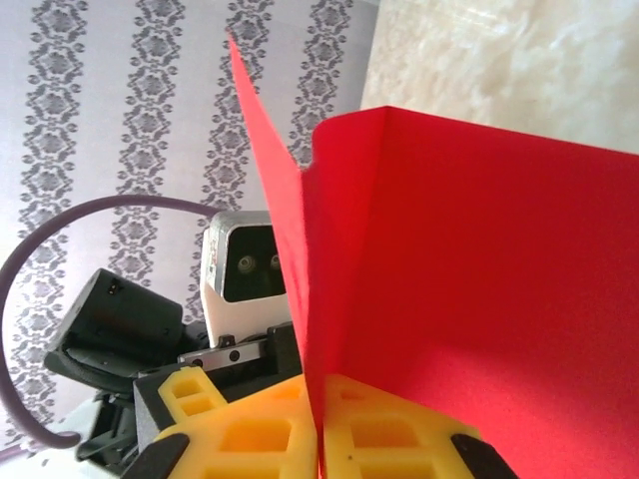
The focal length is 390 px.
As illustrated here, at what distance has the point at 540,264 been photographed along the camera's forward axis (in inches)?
5.08

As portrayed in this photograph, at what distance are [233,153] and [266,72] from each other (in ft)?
0.467

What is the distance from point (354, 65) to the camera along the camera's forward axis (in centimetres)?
68.2

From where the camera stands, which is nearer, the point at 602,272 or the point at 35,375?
the point at 602,272

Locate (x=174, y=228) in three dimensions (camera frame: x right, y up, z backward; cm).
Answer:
(-24.3, 2.6, -65.3)

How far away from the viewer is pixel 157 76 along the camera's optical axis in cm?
59.3

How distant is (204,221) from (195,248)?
5.1cm

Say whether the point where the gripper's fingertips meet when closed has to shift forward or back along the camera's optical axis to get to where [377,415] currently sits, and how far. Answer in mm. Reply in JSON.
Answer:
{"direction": "back", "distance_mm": 23}

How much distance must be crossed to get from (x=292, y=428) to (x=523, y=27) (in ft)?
1.173

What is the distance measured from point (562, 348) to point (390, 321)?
0.057 metres

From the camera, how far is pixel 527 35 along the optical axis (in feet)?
0.992

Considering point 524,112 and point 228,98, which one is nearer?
point 524,112

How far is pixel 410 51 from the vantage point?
50.4 centimetres

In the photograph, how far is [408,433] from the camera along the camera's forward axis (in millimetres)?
68

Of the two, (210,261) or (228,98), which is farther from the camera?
(228,98)

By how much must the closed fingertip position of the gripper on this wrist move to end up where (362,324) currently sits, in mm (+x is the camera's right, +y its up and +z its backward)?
(15, 6, -50)

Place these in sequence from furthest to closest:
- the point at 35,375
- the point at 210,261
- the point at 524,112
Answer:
the point at 35,375
the point at 524,112
the point at 210,261

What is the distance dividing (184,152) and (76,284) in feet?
0.901

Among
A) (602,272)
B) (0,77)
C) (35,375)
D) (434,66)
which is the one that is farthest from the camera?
(35,375)

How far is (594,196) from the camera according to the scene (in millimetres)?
123

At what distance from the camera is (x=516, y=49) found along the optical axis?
1.024 ft

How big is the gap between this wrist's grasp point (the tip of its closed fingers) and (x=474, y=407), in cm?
7.4

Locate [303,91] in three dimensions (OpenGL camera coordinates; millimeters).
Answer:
(-29, 259, -666)

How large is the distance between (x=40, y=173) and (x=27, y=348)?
28.7 centimetres

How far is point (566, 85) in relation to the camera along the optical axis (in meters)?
0.260

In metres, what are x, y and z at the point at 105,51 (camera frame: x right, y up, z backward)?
(-0.313, 0.280, -0.565)

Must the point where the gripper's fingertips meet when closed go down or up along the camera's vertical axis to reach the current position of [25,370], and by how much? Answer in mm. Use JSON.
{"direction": "down", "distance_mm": 171}
